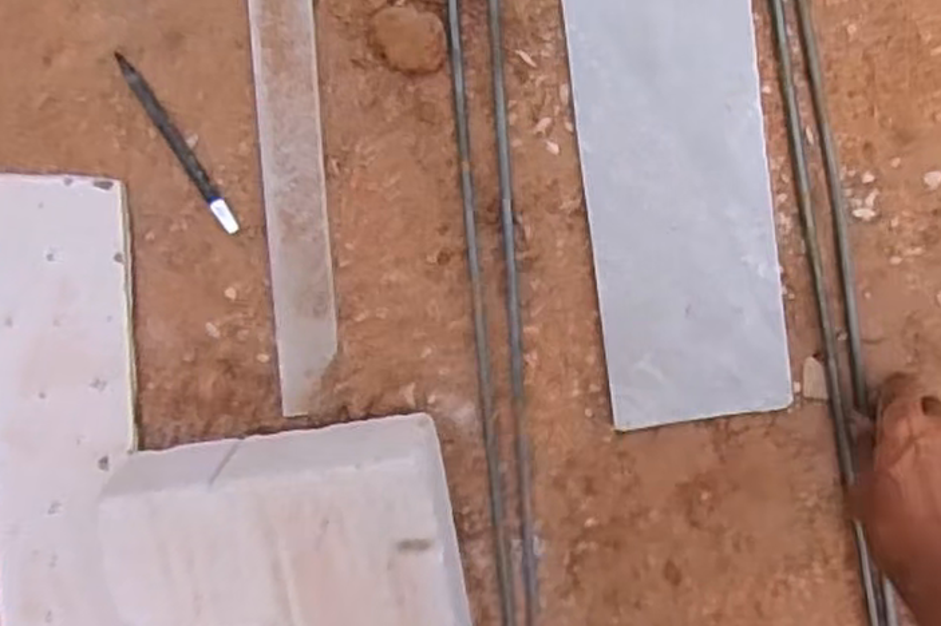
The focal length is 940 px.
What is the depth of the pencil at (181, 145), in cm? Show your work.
Edges: (117, 52), (236, 234)
True size across the line of sight: about 13.7 cm
Size in the image = sqrt((236 - 117)^2 + (234 - 52)^2) = 217 px
Depth = focal length * true size / size in the image = 940 * 13.7 / 217 = 59.3 cm
